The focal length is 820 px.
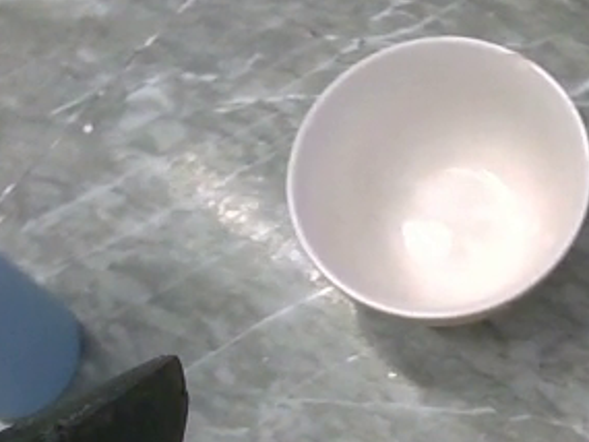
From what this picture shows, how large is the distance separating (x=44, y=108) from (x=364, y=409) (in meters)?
0.231

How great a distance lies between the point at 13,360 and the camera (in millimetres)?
341

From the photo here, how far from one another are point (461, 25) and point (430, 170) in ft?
0.285

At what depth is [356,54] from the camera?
0.411 m

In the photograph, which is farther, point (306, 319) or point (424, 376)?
point (306, 319)

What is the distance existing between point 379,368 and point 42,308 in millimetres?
144

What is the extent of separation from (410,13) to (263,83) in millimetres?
81

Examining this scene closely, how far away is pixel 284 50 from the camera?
1.388 ft

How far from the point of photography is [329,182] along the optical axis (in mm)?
339

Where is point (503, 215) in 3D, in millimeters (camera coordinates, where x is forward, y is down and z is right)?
(348, -3, 91)

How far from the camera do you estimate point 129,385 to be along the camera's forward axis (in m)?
0.132

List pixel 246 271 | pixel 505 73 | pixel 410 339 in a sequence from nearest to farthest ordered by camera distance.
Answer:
pixel 505 73
pixel 410 339
pixel 246 271

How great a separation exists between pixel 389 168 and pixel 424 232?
0.032 meters

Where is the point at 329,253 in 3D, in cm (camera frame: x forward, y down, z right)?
(32.2, 1.3, 1.4)

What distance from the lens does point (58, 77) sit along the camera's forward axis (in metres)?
0.452

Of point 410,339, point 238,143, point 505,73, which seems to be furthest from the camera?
point 238,143

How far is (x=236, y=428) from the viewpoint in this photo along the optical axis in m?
0.355

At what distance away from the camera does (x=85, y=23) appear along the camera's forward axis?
461 mm

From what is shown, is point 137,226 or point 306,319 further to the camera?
point 137,226

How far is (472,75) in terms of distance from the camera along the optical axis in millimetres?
331

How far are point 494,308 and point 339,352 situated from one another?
92mm

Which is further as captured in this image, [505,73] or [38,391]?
[38,391]

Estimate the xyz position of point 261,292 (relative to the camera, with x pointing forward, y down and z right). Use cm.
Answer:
(37.6, 3.3, -1.4)
